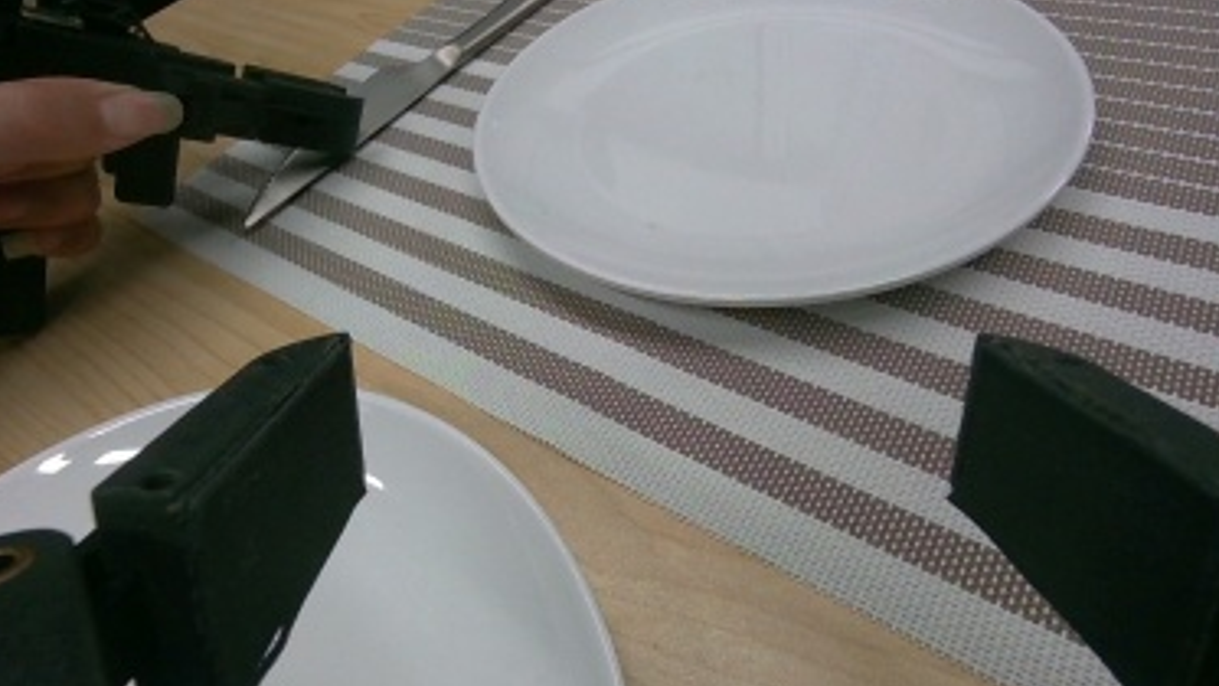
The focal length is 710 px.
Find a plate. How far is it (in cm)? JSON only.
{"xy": [799, 122], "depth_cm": 25.1}
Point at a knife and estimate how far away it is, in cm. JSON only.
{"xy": [393, 89], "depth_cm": 31.7}
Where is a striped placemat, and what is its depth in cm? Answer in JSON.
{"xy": [769, 416], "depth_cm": 18.0}
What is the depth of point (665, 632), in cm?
15.2
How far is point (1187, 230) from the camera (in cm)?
19.5
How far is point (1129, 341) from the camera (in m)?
0.176
